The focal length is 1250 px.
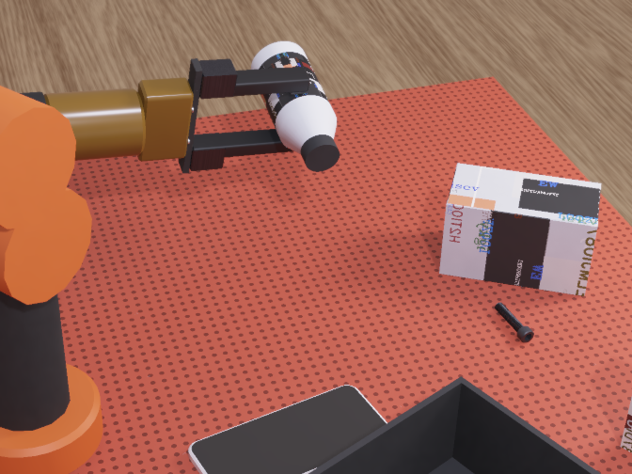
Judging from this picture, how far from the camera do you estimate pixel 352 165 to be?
1.231m

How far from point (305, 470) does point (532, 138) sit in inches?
20.89

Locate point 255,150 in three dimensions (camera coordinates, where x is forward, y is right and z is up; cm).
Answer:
(107.8, -5.2, 7.4)

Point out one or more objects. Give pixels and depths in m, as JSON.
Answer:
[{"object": "phone", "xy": [290, 436], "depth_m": 0.912}, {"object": "bolt", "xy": [515, 323], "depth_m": 1.023}, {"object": "box", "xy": [520, 229], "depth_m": 1.045}, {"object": "bottle", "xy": [300, 112], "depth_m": 1.038}]

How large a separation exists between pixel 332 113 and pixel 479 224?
154 millimetres

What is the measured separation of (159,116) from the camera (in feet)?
3.320

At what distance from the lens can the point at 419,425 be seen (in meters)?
0.852

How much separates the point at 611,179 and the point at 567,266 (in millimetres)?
1853

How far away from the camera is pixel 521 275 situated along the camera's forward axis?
3.513 feet

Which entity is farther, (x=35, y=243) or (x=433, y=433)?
(x=433, y=433)

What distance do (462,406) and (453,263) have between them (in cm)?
22.8

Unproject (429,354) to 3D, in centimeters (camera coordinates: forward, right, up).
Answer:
(100.3, 9.1, -9.4)

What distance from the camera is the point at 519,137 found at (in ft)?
4.210

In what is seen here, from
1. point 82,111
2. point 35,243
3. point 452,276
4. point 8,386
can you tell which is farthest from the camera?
point 452,276

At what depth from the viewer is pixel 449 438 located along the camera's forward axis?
2.918ft

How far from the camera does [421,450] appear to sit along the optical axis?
0.869 metres

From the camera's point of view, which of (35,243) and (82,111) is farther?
(82,111)

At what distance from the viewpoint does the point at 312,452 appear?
0.899m
